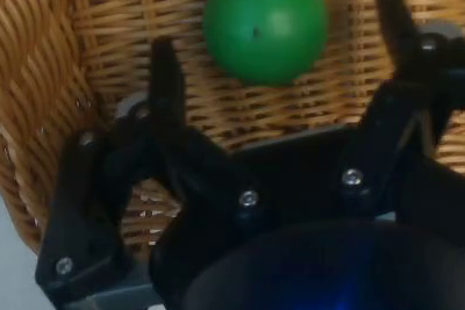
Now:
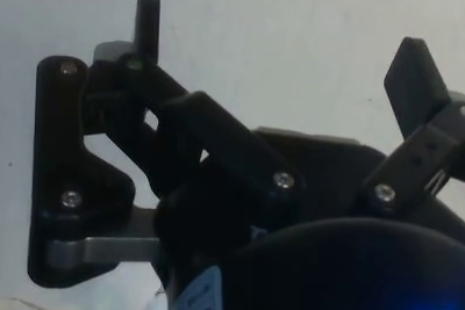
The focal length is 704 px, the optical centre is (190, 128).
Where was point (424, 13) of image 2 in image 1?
out of view
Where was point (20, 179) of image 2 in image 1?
out of view
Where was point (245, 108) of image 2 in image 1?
out of view
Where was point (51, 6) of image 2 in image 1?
out of view
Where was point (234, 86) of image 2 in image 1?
out of view
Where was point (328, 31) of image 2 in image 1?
out of view
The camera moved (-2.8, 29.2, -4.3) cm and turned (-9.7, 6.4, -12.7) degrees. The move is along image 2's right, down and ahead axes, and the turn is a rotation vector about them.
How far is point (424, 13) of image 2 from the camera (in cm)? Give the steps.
In image 1: out of view, so can't triangulate
Depth: about 54.4 cm
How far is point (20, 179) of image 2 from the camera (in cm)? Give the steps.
In image 1: out of view, so can't triangulate
Depth: about 65.5 cm
